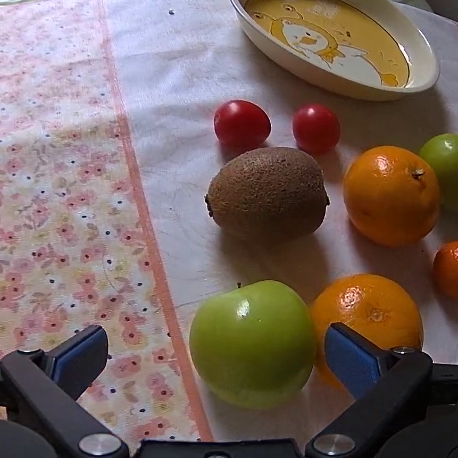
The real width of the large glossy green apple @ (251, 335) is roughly 51 mm.
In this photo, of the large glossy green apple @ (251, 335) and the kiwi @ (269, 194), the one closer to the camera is the large glossy green apple.
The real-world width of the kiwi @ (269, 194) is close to 61 mm.
